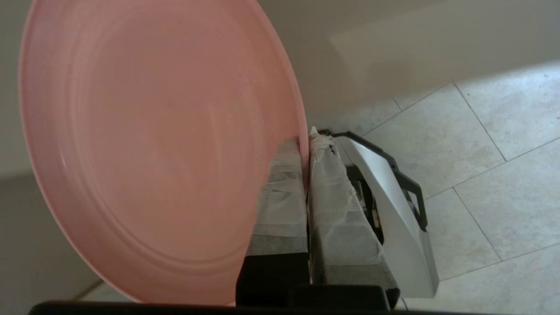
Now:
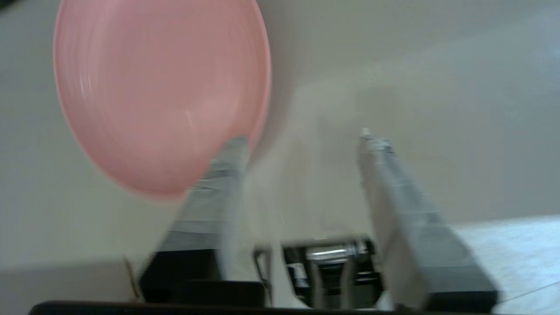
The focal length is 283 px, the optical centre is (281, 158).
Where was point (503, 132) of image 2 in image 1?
out of view
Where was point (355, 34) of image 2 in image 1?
out of view
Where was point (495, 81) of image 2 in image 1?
out of view
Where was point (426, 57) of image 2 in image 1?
out of view
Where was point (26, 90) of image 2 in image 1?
out of view
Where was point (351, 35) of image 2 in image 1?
out of view
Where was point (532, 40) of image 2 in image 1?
out of view
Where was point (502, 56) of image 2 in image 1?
out of view
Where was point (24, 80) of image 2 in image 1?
out of view
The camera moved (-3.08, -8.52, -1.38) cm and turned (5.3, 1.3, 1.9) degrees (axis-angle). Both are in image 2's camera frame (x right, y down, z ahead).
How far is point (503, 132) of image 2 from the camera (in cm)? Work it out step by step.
Match in image 1: out of view, so can't triangulate
Depth ≈ 17.1 cm
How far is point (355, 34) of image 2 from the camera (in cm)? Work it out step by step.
Match in image 1: out of view, so can't triangulate
Depth ≈ 18.7 cm
